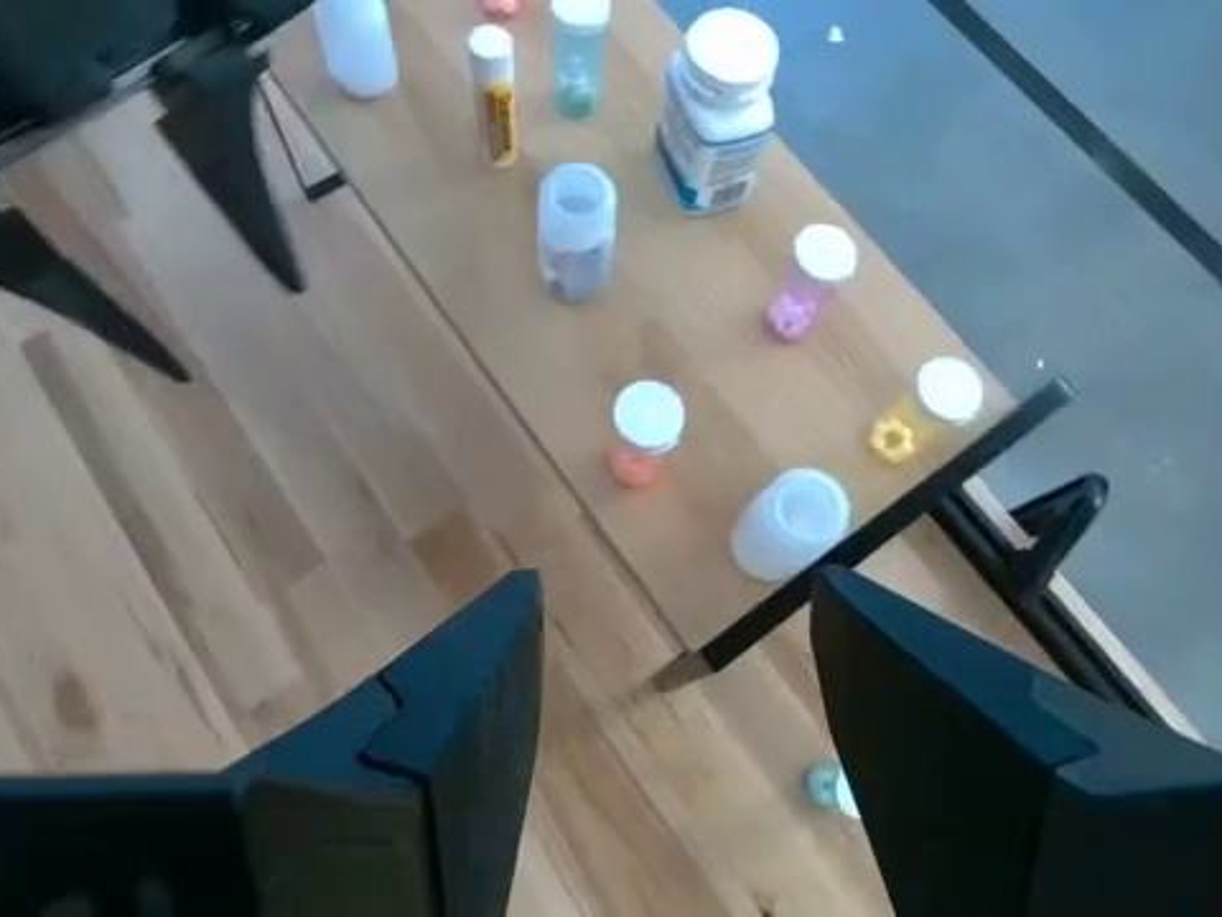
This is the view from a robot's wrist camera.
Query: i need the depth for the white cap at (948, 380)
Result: ~325 millimeters
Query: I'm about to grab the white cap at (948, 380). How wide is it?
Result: ~27 millimeters
